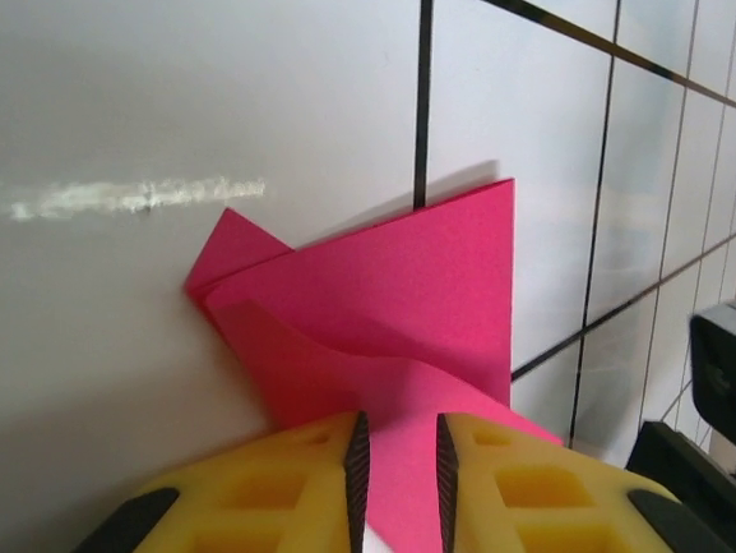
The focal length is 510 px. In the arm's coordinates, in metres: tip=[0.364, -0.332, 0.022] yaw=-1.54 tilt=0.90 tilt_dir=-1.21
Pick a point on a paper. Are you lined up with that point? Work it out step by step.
Paper: pixel (385, 318)
Spot straight below the gripper: (375, 421)
Offset right in the image: about 0.006 m
Offset up in the image: about 0.019 m
Image right, in the arm's axes = (cos(yaw), sin(yaw)) = (cos(-1.54), sin(-1.54)) = (0.031, -1.000)
Image up, in the arm's axes = (-sin(yaw), cos(yaw)) = (1.000, 0.031)
Move = offset right * image right + offset up * image up = 0.006 * (0.031, -1.000) + 0.019 * (1.000, 0.031) = (0.019, -0.005) m
Target = tip + move = (0.364, -0.332) + (0.019, -0.005) = (0.383, -0.337) m
Length of the move = sqrt(0.019^2 + (-0.005)^2) = 0.01965 m
Lined up (within 0.02 m)? 0.01965 < 0.02, so yes
